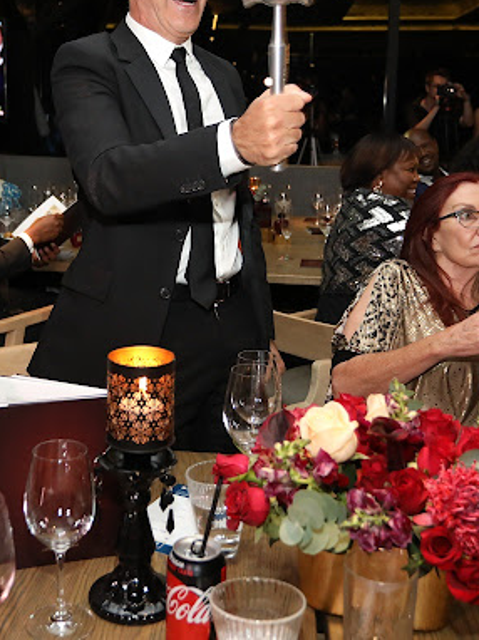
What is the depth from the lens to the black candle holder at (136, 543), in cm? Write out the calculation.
Edges: (137, 451), (125, 625)
Actual span across the view ≈ 24.2 cm
Span in the image = √((137 - 125)² + (625 - 451)²) = 174 px
Focal length ≈ 920 px
Distance = focal length × actual span / span in the image = 920 × 24.2 / 174 = 128.0 cm
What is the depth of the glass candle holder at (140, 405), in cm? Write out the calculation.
Edges: (140, 345), (140, 451)
Actual span across the view ≈ 14.5 cm
Span in the image = 451 - 345 = 106 px
Distance = focal length × actual span / span in the image = 920 × 14.5 / 106 = 125.8 cm
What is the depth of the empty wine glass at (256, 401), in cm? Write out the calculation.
Edges: (257, 361), (247, 454)
Actual span across the view ≈ 15.5 cm
Span in the image = √((257 - 247)² + (454 - 361)²) = 94 px
Distance = focal length × actual span / span in the image = 920 × 15.5 / 94 = 151.7 cm
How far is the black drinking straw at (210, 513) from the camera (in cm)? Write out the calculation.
Edges: (219, 476), (198, 556)
Actual span across the view ≈ 10.4 cm
Span in the image = √((219 - 198)² + (556 - 476)²) = 83 px
Distance = focal length × actual span / span in the image = 920 × 10.4 / 83 = 115.3 cm
